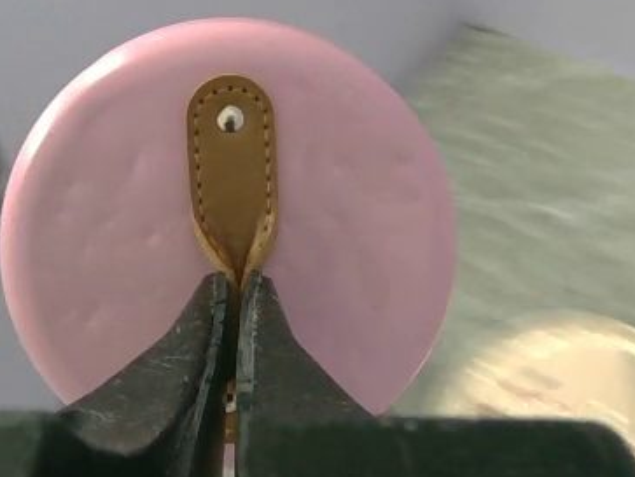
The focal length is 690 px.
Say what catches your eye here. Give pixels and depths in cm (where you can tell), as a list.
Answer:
- pink lid (230, 217): 14.9 cm
- plate (600, 418)

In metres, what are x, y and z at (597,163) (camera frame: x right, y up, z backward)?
(0.258, 0.070, -0.654)

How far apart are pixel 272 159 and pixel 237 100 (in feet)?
0.049

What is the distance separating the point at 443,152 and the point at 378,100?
2.112ft

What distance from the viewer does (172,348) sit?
100 mm

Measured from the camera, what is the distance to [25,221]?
146 mm

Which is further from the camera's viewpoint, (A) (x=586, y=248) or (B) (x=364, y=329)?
(A) (x=586, y=248)

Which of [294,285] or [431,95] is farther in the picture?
[431,95]

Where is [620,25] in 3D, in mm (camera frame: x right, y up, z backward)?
(280, 198, -649)

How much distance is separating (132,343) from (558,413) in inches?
17.71

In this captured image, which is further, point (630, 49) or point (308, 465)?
point (630, 49)

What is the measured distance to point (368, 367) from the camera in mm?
161

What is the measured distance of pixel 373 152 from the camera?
0.500ft

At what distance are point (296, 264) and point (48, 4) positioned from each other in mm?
646

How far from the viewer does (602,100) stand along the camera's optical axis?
695 mm

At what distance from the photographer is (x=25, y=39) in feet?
2.257

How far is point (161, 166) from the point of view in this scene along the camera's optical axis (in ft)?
0.484

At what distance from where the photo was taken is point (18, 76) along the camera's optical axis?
27.60 inches
